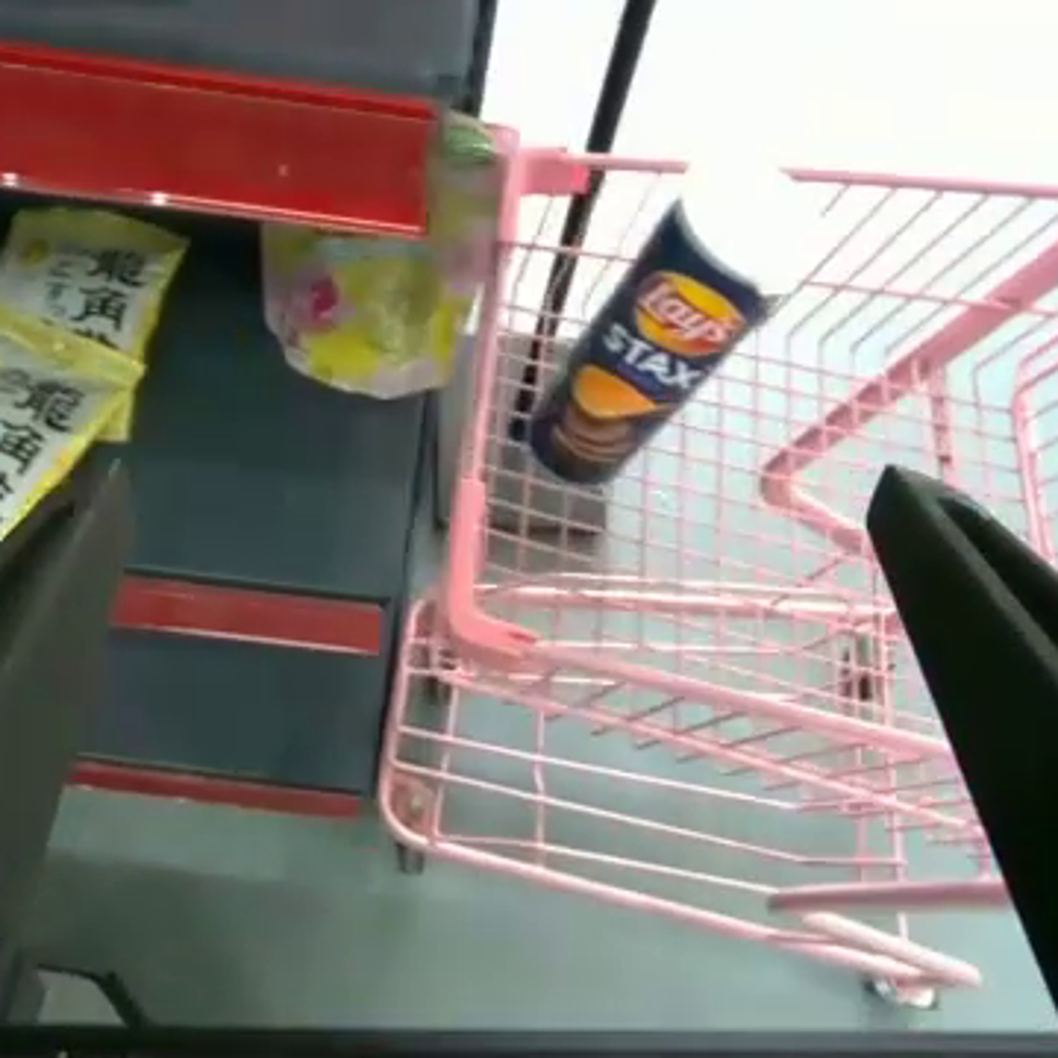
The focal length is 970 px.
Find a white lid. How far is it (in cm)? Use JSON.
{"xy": [750, 218], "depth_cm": 41.9}
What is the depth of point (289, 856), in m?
1.061
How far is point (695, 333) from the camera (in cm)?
45.2
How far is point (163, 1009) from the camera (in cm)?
99.4
